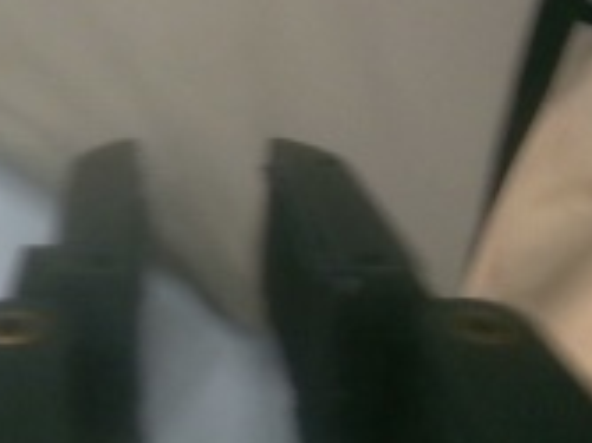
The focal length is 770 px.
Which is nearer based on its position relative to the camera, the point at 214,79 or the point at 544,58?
the point at 214,79

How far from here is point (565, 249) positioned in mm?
243

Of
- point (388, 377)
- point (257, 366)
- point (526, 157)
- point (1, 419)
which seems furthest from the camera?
point (526, 157)

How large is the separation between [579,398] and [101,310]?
0.04 metres

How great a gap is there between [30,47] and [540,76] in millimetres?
183

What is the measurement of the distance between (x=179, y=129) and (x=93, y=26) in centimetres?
2.6

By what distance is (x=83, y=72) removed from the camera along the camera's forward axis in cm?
12.7

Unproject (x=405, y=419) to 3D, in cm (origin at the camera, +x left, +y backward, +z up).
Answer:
(-0.9, -7.4, -1.8)

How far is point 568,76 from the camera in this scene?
0.27 metres

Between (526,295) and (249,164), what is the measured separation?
5.00 inches

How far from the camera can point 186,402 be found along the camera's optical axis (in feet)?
0.33

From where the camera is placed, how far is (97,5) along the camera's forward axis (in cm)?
13.6

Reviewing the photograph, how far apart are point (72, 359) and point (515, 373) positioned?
0.126 ft

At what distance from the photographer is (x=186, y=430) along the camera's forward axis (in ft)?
0.33

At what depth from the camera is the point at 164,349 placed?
0.341ft

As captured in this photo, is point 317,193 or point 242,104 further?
point 242,104

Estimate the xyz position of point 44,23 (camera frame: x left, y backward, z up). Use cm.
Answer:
(4.4, -12.9, 3.5)

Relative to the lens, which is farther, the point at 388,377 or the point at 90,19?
the point at 90,19

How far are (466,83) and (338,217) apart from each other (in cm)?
8.8

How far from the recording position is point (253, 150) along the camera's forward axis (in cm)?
13.2

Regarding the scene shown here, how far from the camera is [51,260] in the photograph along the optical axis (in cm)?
8.2

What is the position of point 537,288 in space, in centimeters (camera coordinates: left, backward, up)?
(-6.4, -23.4, -1.8)

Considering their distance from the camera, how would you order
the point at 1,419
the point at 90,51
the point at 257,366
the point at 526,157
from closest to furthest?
the point at 1,419
the point at 257,366
the point at 90,51
the point at 526,157
